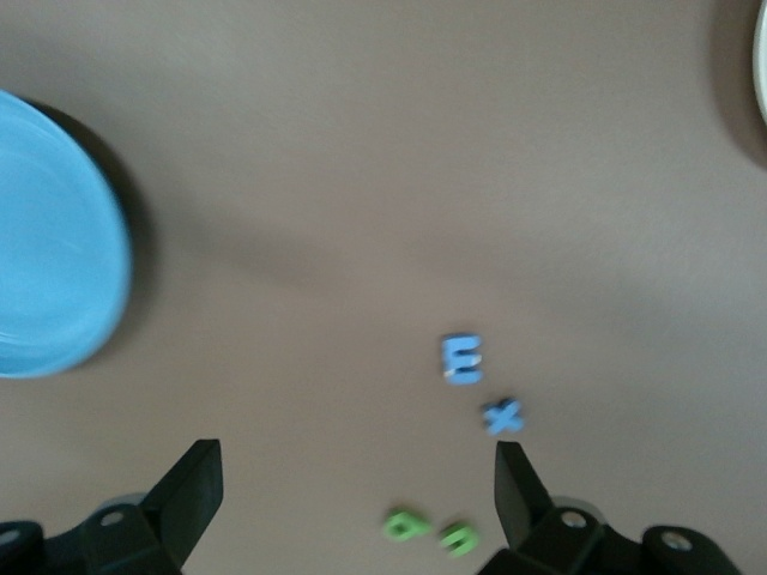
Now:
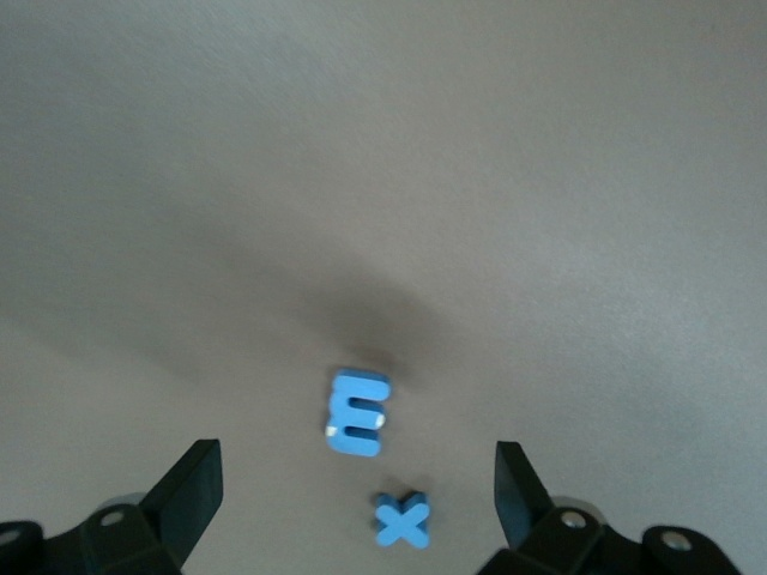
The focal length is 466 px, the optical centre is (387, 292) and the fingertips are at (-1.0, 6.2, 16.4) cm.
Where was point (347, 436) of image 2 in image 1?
[457, 374]
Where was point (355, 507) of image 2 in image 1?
[469, 417]
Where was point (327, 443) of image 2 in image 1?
[444, 381]
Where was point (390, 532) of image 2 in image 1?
[494, 426]
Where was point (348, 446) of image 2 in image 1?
[458, 380]
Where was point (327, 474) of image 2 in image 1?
[446, 400]
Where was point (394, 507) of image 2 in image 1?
[495, 410]
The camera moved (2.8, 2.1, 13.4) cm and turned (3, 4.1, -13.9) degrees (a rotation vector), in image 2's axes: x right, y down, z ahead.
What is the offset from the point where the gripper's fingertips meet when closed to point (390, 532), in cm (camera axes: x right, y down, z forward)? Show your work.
In image 1: (494, 426)
Lens distortion: small
Corrected for the turn = (494, 426) rotated by (-3, -4.1, 13.9) degrees = (423, 469)
Disparity in y = 469 − 532 = -63 px
Pixels from centre = 469 − 292 = 177 px
Depth = (focal length × move down − pixels from centre × move ahead) ÷ disparity = (466 × 2.1 − 177 × 13.4) ÷ (-63) = (978.6 − 2371.8) ÷ (-63) = -1393.2 ÷ (-63) = 22.1 cm
Right of the camera = (x − centre x) × depth ÷ focal length = (390 − 387) × 22.1 ÷ 466 = 0.1 cm
Down from the camera = (y − centre y) × depth ÷ focal length = (532 − 292) × 22.1 ÷ 466 = 11.4 cm
From the fingertips = (right, down, depth) − fingertips = (0.1, 11.4, 22.1) − (-1.0, 6.2, 16.4) = (1.1, 5.2, 5.7) cm
Between the fingers? no
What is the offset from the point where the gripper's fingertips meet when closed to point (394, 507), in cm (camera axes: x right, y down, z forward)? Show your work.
In image 1: (495, 410)
Lens distortion: small
Corrected for the turn = (495, 410) rotated by (-3, -4.1, 13.9) degrees = (428, 453)
Disparity in y = 453 − 507 = -54 px
Pixels from centre = 453 − 292 = 161 px
Depth = (focal length × move down − pixels from centre × move ahead) ÷ disparity = (466 × 2.1 − 161 × 13.4) ÷ (-54) = (978.6 − 2157.4) ÷ (-54) = -1178.8 ÷ (-54) = 21.8 cm
Right of the camera = (x − centre x) × depth ÷ focal length = (394 − 387) × 21.8 ÷ 466 = 0.3 cm
Down from the camera = (y − centre y) × depth ÷ focal length = (507 − 292) × 21.8 ÷ 466 = 10.1 cm
From the fingertips = (right, down, depth) − fingertips = (0.3, 10.1, 21.8) − (-1.0, 6.2, 16.4) = (1.3, 3.9, 5.4) cm
Between the fingers? no
